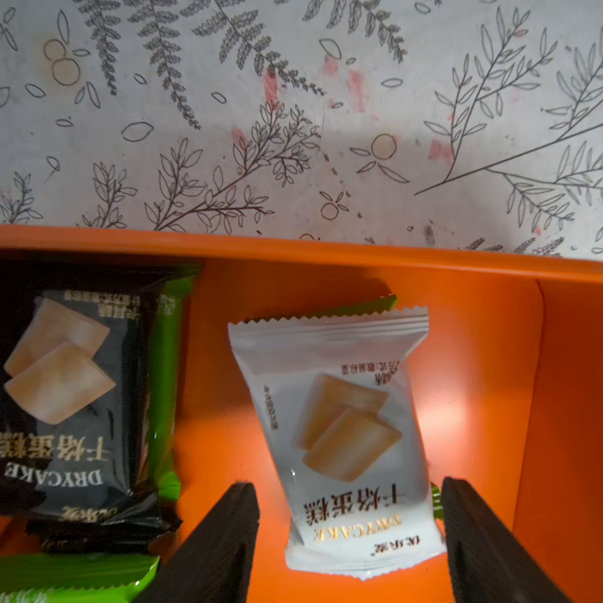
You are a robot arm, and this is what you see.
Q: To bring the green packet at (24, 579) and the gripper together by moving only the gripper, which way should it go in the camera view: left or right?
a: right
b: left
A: b
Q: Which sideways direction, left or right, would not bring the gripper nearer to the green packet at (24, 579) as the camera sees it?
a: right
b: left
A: a
